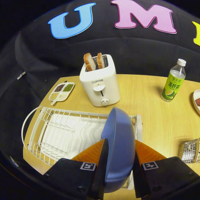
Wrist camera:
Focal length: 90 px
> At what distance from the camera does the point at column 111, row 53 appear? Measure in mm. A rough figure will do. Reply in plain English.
Judging by eye, the point at column 111, row 53 is 443 millimetres from the camera.
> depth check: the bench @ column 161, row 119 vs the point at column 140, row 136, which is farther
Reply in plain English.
From the camera's viewpoint, the farther of the bench @ column 161, row 119 and the point at column 140, row 136 is the bench @ column 161, row 119.
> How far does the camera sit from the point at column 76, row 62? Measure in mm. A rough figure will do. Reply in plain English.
The point at column 76, row 62 has a depth from the camera of 531 millimetres.
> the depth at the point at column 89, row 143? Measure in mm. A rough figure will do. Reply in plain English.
From the lens, the point at column 89, row 143 is about 271 millimetres away.
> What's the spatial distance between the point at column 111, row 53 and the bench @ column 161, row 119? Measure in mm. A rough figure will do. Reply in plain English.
The point at column 111, row 53 and the bench @ column 161, row 119 are 451 millimetres apart.
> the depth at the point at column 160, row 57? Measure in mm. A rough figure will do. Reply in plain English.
The camera is separated from the point at column 160, row 57 by 384 millimetres.
